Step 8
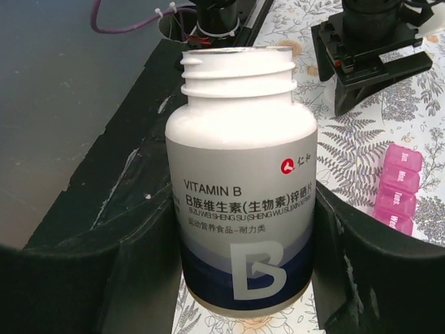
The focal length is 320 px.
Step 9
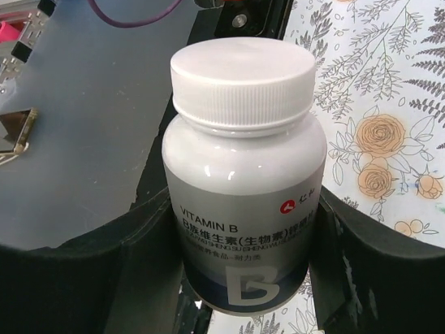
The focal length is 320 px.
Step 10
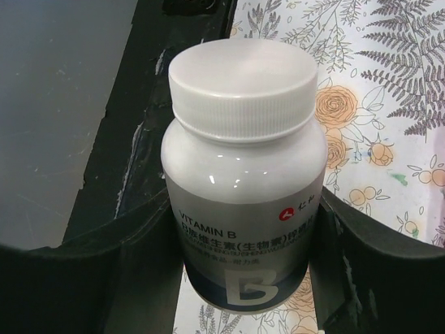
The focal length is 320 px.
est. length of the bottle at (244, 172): 0.09 m.
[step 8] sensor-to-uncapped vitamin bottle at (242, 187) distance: 0.09 m.
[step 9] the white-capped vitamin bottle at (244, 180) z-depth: 0.08 m.
